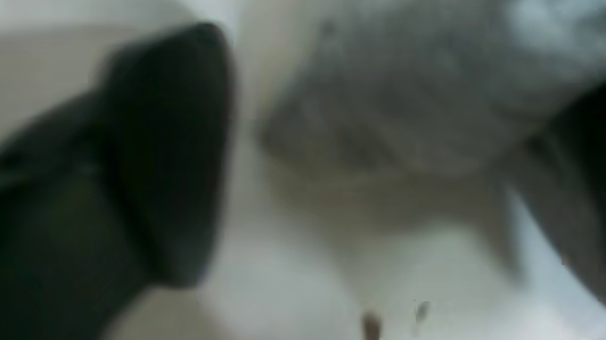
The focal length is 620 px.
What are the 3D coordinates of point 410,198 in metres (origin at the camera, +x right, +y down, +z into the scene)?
(0.023, 0.006, 0.131)

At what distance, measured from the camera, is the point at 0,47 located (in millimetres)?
123

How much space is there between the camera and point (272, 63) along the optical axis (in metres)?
0.117

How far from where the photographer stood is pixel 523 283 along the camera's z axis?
13.1 centimetres

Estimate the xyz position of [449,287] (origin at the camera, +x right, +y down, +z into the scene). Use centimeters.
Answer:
(3.2, 2.5, 13.2)

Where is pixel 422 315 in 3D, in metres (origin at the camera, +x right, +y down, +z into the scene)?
(0.026, 0.031, 0.133)

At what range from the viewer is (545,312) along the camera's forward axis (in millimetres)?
131

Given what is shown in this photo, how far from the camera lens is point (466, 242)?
0.430 feet

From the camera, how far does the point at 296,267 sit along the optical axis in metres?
0.134

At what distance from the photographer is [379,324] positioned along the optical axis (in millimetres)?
134

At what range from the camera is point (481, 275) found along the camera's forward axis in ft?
0.432

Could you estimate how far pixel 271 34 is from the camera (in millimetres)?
119
